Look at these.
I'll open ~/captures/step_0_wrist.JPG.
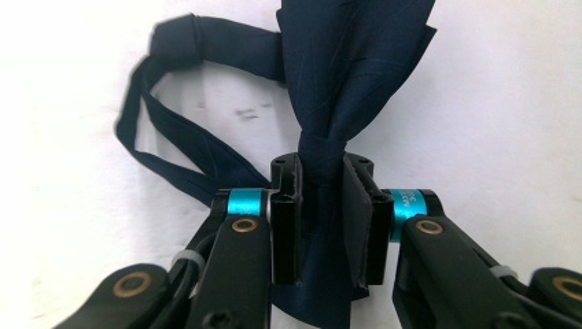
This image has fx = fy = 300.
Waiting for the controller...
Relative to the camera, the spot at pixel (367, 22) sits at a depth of 8.1 cm.
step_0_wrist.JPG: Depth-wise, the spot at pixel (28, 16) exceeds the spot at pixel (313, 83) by 6.1 cm.
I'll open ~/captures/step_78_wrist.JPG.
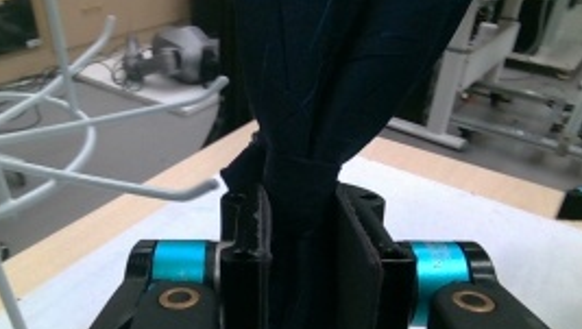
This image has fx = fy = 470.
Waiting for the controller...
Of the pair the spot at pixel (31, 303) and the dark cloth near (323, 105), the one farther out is the spot at pixel (31, 303).
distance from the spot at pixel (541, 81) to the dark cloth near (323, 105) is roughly 316.5 cm
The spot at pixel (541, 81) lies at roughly 287.9 cm from the camera.
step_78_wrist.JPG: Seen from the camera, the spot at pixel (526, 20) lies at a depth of 306.2 cm.
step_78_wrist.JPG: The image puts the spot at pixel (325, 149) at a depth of 9.3 cm.
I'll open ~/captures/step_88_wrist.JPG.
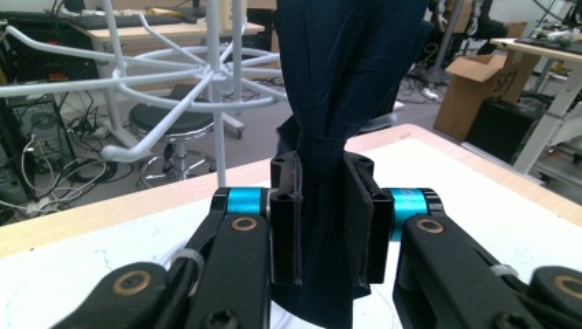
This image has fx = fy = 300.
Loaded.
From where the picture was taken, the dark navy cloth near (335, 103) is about 8.9 cm away.
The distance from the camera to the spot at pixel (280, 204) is 7.7 cm.
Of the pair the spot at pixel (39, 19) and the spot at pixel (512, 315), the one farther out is the spot at pixel (39, 19).
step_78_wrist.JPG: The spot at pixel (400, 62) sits 8.7 cm from the camera.
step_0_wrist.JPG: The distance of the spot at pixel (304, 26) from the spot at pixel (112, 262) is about 12.1 cm.
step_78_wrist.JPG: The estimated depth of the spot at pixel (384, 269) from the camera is 7.7 cm.
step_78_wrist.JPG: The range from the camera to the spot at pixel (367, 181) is 55.7 cm.
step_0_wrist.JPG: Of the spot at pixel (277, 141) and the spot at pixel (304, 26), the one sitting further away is the spot at pixel (277, 141).
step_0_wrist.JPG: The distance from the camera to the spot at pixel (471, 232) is 11.4 cm.
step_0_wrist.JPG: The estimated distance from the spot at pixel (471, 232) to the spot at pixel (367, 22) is 8.7 cm.
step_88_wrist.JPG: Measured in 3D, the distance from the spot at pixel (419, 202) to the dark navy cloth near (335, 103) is 3.7 cm.
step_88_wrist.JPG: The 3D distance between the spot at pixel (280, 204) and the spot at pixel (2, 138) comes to 148.1 cm.
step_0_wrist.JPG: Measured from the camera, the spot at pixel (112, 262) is 12.6 cm away.
